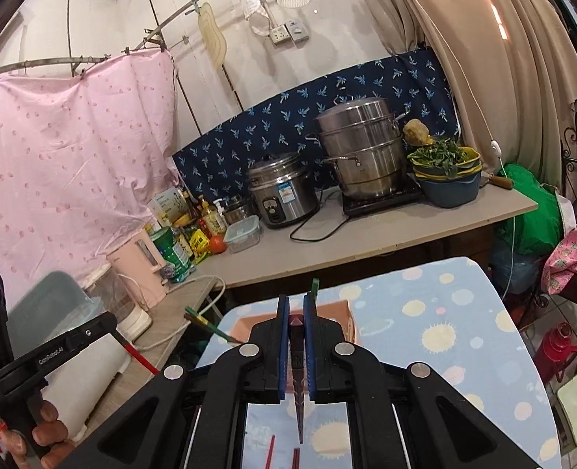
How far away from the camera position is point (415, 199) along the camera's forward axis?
2.418 feet

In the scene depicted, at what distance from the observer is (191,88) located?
1135 mm

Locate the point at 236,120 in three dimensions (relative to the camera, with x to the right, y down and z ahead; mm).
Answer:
(-255, -558, 1083)

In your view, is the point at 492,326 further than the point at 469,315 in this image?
No

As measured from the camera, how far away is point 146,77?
0.938 m

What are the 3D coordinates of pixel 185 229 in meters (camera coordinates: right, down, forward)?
(-0.490, -0.028, 1.092)

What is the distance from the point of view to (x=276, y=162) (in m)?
0.898

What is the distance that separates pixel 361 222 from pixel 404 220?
0.485ft

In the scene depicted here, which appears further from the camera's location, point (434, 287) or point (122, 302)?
point (122, 302)

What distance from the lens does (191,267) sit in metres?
0.950

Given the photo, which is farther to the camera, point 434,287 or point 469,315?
point 434,287

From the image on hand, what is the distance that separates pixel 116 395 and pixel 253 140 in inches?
45.20

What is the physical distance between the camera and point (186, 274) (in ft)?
3.014

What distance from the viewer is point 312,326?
93mm

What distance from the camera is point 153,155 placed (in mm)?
1065

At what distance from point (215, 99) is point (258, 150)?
0.415 metres

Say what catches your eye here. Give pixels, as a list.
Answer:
- dark tapered chopstick (298, 391)

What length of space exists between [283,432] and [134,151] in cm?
123.0
